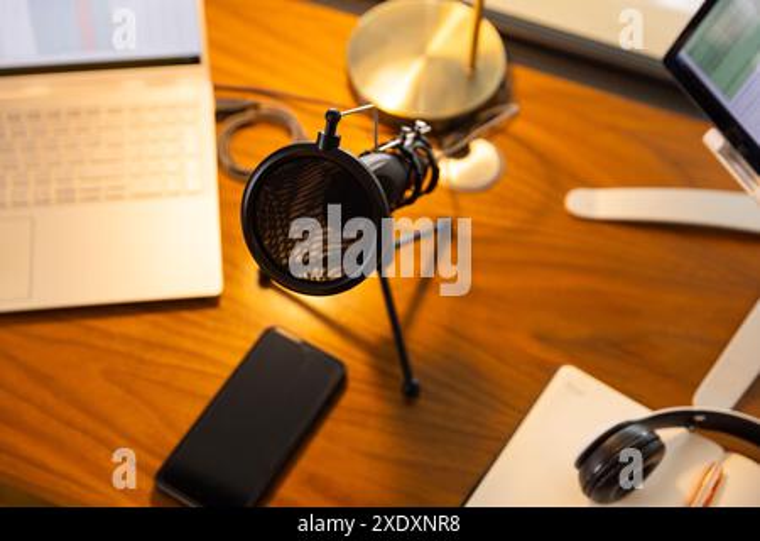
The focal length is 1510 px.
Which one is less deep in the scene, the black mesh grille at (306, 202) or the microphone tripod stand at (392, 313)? black mesh grille
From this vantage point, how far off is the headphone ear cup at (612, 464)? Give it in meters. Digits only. 1.045
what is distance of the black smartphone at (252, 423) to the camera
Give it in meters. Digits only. 1.103
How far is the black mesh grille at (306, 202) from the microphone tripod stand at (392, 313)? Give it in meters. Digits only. 0.229
